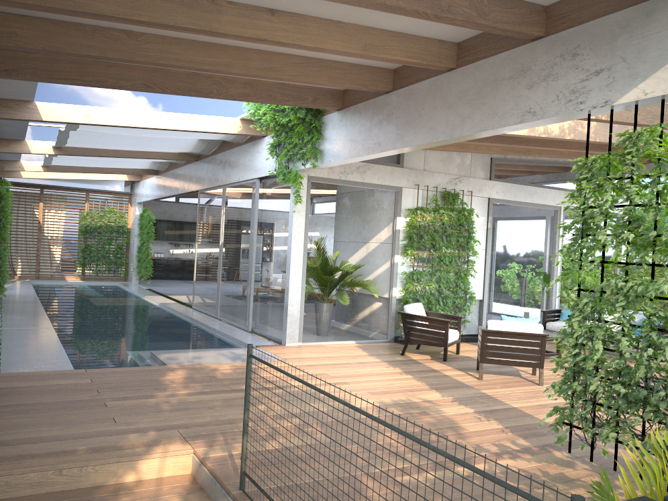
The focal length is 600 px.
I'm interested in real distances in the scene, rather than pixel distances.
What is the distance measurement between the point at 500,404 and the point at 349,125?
391cm

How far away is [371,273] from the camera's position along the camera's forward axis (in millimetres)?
9965

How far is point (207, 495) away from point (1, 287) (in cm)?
875

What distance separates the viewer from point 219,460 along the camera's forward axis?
13.8ft

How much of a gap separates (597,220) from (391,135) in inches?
117

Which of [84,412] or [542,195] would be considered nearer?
[84,412]

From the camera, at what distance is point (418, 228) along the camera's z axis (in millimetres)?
10157

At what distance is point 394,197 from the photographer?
10.1m

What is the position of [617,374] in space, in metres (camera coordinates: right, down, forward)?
(2.10, 0.92, 4.40)

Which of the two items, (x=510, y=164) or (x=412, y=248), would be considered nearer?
(x=412, y=248)

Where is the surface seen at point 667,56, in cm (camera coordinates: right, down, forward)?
(226, -131, 404)

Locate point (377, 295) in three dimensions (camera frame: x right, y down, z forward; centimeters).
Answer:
(74, 75, 1004)

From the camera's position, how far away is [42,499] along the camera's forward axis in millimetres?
3806

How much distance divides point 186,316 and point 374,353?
5131mm

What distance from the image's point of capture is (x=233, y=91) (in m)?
7.26

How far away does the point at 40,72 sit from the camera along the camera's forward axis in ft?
20.5

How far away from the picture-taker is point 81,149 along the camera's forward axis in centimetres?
1276

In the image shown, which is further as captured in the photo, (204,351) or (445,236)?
(445,236)

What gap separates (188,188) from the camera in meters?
14.5

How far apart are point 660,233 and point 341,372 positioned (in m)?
4.28

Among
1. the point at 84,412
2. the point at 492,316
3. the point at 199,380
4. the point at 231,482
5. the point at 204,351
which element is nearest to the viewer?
the point at 231,482

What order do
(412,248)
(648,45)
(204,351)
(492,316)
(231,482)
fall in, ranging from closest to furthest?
(231,482)
(648,45)
(204,351)
(412,248)
(492,316)

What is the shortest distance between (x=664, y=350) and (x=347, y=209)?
623 centimetres
